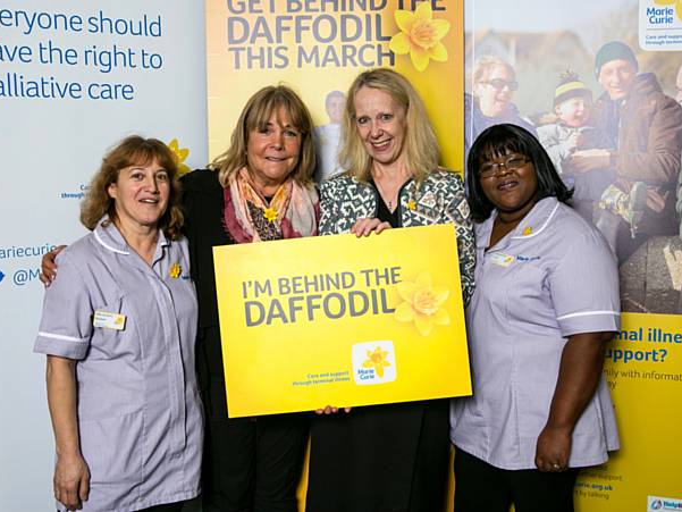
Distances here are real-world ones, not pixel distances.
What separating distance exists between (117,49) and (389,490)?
2.12 m

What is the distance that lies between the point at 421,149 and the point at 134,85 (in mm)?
1367

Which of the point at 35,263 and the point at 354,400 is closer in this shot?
the point at 354,400

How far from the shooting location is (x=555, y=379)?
2.06 meters

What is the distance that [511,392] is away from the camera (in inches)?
82.5

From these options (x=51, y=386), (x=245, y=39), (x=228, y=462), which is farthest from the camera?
(x=245, y=39)

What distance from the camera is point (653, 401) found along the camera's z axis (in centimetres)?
274

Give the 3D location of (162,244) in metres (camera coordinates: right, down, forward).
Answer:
(-0.58, -0.04, 2.14)

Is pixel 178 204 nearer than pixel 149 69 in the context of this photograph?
Yes

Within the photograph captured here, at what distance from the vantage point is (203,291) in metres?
2.24

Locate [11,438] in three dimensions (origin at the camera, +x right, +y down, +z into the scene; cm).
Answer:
(-136, 75, 273)

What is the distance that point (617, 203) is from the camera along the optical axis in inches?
108

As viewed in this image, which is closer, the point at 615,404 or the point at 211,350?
the point at 211,350

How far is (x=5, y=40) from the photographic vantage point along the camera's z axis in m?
2.64

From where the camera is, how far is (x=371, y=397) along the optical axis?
212 cm

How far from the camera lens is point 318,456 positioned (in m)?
2.33

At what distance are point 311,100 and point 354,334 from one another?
1.21 metres

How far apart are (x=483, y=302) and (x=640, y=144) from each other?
1109 millimetres

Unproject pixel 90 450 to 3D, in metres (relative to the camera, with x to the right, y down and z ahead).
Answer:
(-0.75, 0.58, 1.99)

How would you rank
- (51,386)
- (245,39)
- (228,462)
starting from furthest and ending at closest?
(245,39) > (228,462) > (51,386)

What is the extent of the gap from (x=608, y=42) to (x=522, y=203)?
103 centimetres

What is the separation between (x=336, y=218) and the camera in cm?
235

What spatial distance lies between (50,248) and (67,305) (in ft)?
3.13
